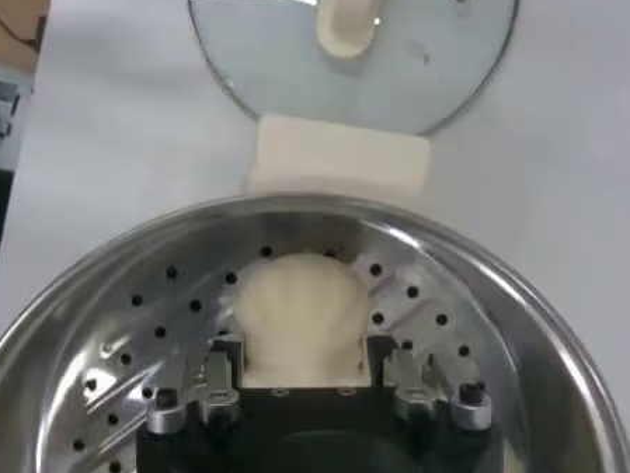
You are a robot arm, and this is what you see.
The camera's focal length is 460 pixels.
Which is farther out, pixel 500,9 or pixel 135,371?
pixel 500,9
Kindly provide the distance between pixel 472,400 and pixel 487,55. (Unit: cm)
34.0 cm
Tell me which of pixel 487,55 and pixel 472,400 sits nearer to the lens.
pixel 472,400
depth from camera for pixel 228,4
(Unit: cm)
38.7 cm
